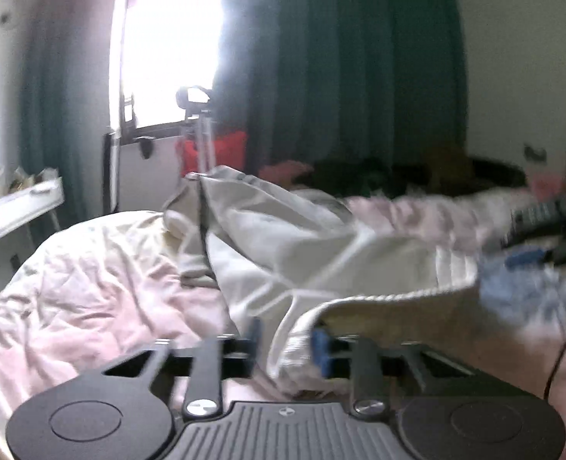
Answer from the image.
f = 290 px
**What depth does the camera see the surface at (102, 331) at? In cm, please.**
27.6 centimetres

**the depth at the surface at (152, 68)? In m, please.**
1.596 metres

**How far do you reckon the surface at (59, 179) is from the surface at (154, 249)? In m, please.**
1.502 metres

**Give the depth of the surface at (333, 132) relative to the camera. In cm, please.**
171.4 centimetres

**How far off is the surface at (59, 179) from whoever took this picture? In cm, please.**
137.3 centimetres

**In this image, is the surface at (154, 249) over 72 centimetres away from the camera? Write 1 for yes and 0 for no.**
0

